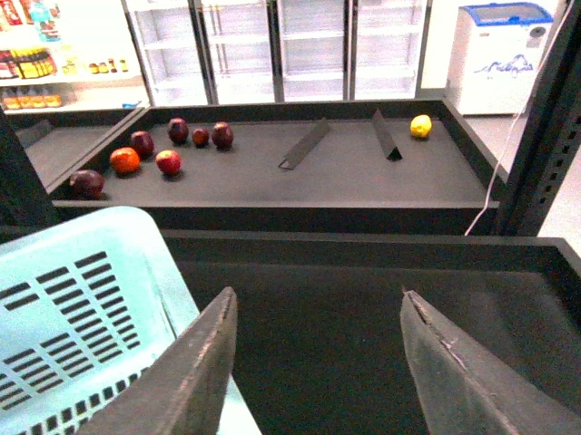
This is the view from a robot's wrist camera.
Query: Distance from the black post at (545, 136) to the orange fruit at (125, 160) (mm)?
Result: Straight line: 1069 mm.
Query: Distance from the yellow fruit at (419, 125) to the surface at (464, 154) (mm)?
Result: Straight line: 187 mm.
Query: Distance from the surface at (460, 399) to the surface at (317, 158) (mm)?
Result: Straight line: 1084 mm.
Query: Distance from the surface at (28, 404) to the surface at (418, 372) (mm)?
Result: Straight line: 426 mm.
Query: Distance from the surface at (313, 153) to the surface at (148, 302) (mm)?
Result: Straight line: 881 mm.
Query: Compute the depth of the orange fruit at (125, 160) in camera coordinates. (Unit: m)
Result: The depth is 1.112 m.
